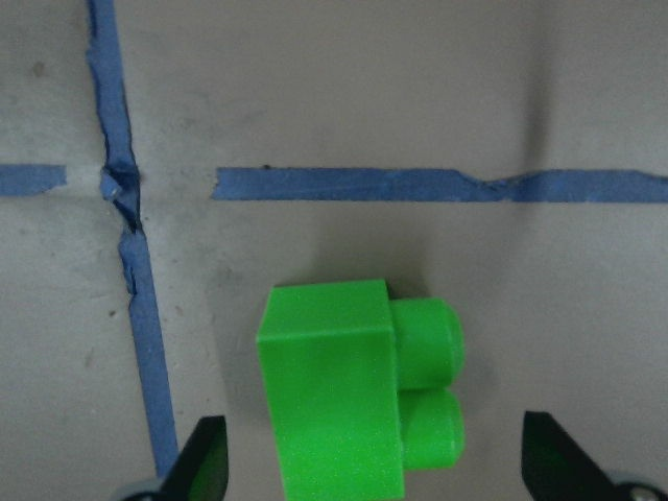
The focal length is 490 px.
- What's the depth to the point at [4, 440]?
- 18.9 centimeters.
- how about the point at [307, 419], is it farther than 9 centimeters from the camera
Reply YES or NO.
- YES.
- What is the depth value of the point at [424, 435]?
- 14.9 centimeters.
